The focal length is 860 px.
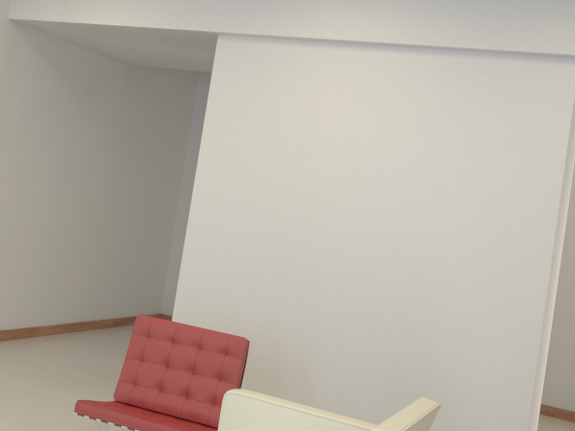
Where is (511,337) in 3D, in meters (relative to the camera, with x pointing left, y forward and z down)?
(-1.36, 5.48, 0.74)

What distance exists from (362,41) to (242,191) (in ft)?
4.42

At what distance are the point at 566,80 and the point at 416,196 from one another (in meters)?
1.16

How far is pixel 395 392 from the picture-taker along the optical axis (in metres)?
5.72

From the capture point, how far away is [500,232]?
553 centimetres

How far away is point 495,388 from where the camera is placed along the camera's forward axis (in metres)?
5.50

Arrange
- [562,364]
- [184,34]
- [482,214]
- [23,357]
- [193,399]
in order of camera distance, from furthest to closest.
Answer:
[562,364] > [23,357] > [184,34] > [482,214] > [193,399]

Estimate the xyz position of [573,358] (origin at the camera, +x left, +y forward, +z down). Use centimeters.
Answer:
(-271, 862, 135)

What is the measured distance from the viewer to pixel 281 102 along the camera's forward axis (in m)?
6.09

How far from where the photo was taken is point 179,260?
10157 mm

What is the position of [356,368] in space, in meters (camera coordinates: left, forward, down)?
(-0.44, 5.81, 1.00)

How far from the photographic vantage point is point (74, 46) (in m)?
7.79

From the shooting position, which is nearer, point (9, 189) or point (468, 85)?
point (468, 85)

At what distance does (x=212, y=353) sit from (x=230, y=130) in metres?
1.95

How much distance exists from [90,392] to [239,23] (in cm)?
291

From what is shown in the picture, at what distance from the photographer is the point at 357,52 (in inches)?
233

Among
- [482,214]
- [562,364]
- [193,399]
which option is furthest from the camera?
[562,364]

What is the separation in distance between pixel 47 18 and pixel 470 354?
162 inches

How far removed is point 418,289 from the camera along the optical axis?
18.7 ft

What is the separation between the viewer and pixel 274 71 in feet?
20.1

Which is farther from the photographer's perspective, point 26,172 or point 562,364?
point 562,364

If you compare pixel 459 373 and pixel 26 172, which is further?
pixel 26 172

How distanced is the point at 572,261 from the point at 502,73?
3.64 m
